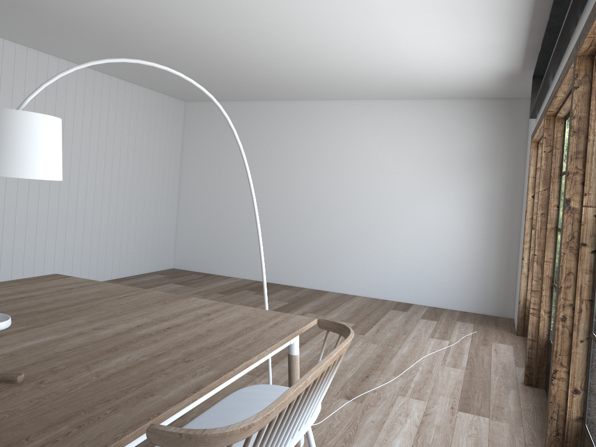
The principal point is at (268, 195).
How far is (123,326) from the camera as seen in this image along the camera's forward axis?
2.32 metres

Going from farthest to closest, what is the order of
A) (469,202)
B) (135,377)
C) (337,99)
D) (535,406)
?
1. (337,99)
2. (469,202)
3. (535,406)
4. (135,377)

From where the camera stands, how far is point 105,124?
7.02m

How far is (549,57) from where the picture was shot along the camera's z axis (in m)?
4.59

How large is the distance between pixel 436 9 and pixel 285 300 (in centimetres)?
415

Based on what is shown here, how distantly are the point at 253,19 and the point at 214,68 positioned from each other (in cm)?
196

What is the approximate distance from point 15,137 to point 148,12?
2.52 m

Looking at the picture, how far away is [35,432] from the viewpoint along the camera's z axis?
1306 mm

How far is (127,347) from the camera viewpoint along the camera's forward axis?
80.1 inches

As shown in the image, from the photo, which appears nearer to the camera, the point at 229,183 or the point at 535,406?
the point at 535,406

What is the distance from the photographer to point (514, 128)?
6.67 meters

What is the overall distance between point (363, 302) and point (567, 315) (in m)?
4.56

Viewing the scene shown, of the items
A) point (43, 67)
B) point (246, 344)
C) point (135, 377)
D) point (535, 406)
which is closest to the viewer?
point (135, 377)

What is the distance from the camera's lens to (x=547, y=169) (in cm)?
410

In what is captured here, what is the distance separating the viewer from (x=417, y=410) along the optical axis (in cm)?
348

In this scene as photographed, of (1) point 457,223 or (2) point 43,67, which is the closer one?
(2) point 43,67

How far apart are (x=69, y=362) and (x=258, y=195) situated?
6.37m

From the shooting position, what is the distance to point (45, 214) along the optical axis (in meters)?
6.19

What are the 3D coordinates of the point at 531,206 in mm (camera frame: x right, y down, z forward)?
(2927, 122, 5728)

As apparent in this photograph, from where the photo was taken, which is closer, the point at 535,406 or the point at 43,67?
the point at 535,406

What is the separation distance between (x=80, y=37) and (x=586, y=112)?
460 centimetres

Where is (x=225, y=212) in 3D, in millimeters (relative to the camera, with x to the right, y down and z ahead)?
(-695, 264, 8365)

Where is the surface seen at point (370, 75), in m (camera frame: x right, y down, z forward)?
(1.19, -1.40, 6.02)
